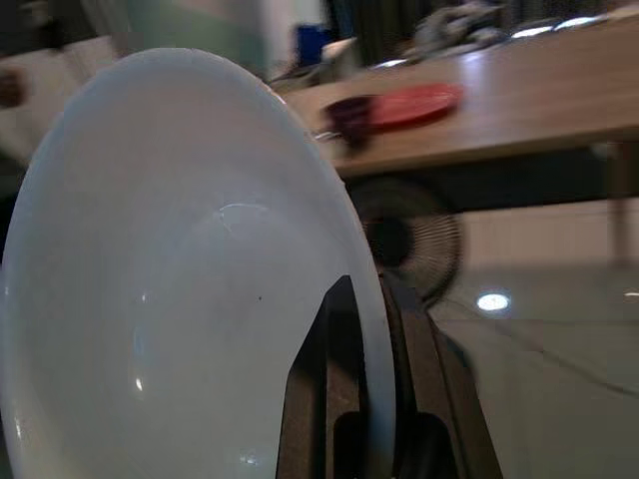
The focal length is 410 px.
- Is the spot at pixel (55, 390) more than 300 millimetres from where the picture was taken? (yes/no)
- no
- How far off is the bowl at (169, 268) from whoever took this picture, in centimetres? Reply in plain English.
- Measured from the camera, the bowl at (169, 268) is 14.5 centimetres away.
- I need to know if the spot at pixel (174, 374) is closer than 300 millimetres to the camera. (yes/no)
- yes
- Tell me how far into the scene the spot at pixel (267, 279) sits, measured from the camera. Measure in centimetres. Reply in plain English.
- The spot at pixel (267, 279) appears at a camera distance of 12.6 centimetres.
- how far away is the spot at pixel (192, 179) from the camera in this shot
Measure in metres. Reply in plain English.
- In camera coordinates, the spot at pixel (192, 179) has a depth of 0.132 metres.
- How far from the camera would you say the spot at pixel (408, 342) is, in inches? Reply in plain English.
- The distance from the camera to the spot at pixel (408, 342) is 2.9 inches.
